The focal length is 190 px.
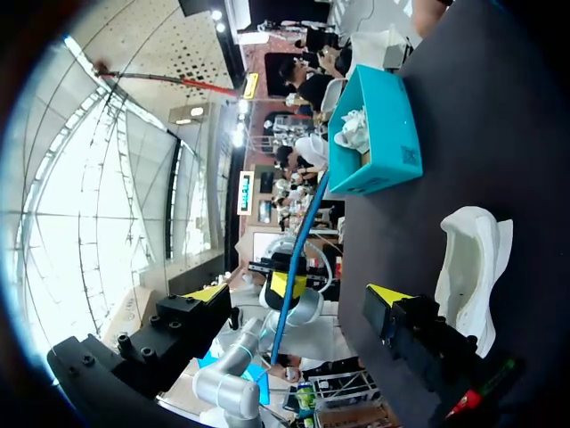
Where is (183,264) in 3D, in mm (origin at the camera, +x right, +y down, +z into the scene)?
(-4025, 1574, 5550)

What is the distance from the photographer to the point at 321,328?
889mm

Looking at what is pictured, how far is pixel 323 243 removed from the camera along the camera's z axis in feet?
8.888

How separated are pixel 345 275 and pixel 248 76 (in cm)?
659.3

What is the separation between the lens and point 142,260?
4.094m

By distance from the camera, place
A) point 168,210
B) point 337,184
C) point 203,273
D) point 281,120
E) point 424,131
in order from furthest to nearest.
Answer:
point 203,273 > point 168,210 > point 281,120 > point 337,184 > point 424,131

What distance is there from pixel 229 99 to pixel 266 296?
23.467 feet

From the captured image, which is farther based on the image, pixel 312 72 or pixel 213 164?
pixel 213 164

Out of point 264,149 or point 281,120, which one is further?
point 264,149

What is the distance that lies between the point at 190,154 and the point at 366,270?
706.4cm

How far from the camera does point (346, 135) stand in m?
0.560

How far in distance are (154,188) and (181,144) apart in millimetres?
1922

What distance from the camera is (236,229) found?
7.531 m

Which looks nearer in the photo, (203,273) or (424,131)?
(424,131)

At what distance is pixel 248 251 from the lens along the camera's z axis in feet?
24.015

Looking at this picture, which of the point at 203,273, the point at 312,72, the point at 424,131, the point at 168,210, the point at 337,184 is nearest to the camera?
the point at 424,131

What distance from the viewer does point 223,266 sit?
7287 mm

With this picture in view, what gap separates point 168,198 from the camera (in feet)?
16.997

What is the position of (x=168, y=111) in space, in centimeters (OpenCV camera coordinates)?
(-447.7, -371.9, 454.5)

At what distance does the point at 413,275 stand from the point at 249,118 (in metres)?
7.039

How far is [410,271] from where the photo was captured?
1.274 feet

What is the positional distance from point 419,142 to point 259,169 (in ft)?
22.730

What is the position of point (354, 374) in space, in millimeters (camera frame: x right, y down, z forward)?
(683, 1858, 1607)
